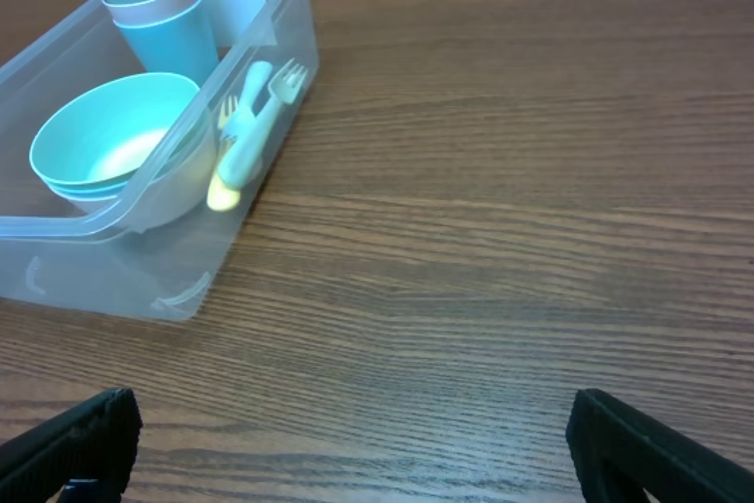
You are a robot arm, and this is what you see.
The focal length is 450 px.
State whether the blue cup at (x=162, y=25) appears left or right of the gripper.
Left.
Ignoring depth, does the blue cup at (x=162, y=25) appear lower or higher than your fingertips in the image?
Higher.
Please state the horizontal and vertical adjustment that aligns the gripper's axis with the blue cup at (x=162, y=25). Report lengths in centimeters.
Left 14.8 centimeters, then up 8.5 centimeters.
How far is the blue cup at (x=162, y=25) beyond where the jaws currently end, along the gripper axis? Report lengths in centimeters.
Approximately 32.5 centimeters.
